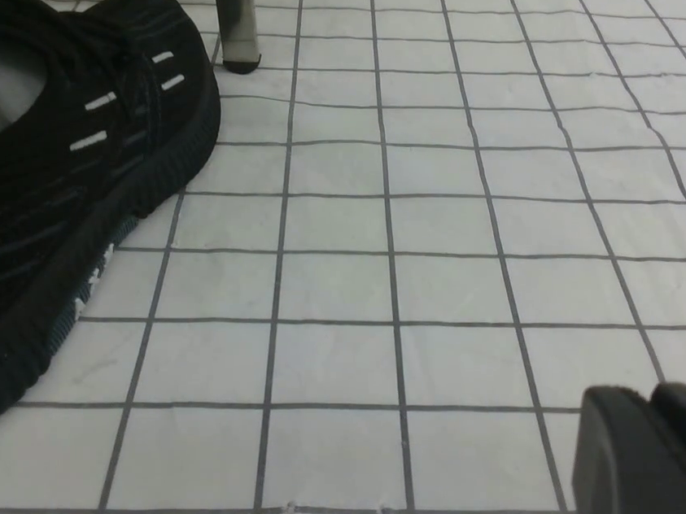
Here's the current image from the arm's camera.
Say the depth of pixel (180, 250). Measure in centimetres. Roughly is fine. I'd estimate 29 cm.
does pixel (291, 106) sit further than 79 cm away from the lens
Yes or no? No
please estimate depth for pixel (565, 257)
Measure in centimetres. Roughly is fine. Looks like 29 cm.
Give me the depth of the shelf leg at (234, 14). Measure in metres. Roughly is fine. 0.37 m or so.
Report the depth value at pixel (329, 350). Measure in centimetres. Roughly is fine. 25 cm, roughly.
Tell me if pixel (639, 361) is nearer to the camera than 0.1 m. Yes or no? No
